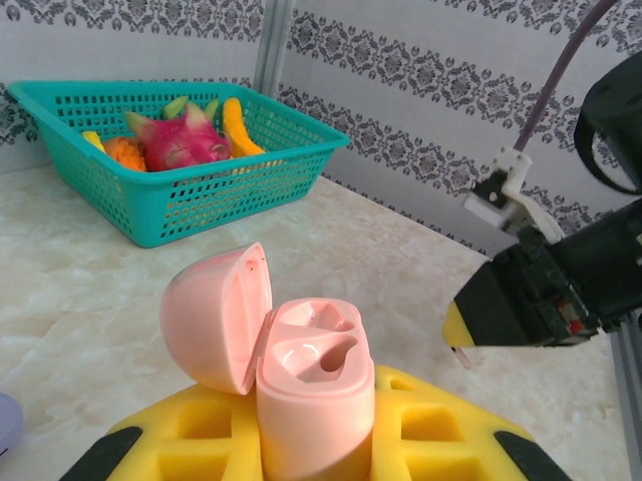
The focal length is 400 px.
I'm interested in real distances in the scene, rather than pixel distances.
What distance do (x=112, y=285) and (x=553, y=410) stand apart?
42.8 centimetres

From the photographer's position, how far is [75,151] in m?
0.398

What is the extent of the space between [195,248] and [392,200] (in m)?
0.419

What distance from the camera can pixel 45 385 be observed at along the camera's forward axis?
27.0 cm

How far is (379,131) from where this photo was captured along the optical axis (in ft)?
2.326

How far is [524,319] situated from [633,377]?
1.147ft

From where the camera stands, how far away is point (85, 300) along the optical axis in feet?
1.119

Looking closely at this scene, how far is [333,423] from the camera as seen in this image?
5.9cm

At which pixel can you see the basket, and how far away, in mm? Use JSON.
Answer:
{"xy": [202, 199], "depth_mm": 420}

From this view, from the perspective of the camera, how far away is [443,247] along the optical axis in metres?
0.592

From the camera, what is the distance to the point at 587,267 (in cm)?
22.8

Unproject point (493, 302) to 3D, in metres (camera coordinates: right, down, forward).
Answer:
(0.117, 0.038, 0.257)

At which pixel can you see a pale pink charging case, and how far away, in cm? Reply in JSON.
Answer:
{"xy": [315, 386], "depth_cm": 6.1}

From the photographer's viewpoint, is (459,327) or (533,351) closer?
(459,327)

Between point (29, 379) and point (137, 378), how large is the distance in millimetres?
70

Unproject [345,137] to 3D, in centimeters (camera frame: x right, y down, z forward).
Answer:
(4.5, -15.3, 56.9)

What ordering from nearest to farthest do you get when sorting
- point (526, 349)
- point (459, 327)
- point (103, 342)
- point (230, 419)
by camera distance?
point (230, 419), point (459, 327), point (103, 342), point (526, 349)

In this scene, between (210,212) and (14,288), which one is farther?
(210,212)

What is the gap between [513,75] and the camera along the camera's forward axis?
57.4 cm
